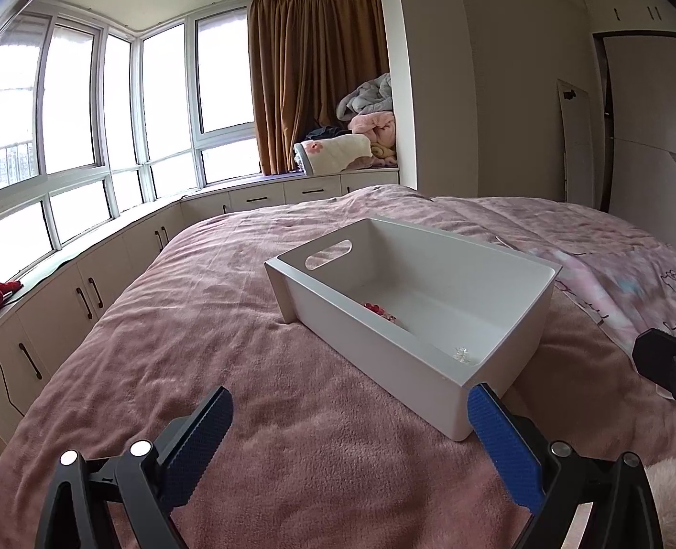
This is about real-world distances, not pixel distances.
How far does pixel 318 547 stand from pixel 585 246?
2.681ft

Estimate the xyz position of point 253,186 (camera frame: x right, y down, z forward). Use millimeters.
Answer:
(-532, -567, 1755)

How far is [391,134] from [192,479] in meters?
1.968

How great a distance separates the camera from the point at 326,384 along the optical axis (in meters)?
0.284

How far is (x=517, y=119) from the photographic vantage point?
141.9cm

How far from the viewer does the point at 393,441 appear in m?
0.215

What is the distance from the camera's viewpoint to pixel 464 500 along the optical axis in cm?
15.2

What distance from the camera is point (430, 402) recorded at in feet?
0.669

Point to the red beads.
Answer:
(379, 309)

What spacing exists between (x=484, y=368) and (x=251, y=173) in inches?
97.59

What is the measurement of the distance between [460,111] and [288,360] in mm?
1594

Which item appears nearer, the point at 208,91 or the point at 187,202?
the point at 187,202

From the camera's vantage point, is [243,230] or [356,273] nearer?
[356,273]

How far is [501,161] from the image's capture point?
4.983 ft

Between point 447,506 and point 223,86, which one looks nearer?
point 447,506

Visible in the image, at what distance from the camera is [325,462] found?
20.1cm

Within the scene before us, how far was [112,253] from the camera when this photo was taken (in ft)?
3.293

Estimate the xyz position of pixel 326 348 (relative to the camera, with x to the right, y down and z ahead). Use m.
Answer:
(-0.014, 0.087, 0.340)
